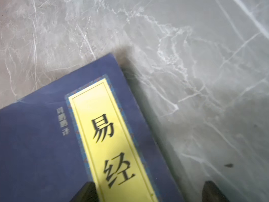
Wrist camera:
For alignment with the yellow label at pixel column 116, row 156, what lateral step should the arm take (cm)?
left: 1.9 cm
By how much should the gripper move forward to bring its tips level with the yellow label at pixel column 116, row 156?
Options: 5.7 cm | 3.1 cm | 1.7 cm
1.7 cm
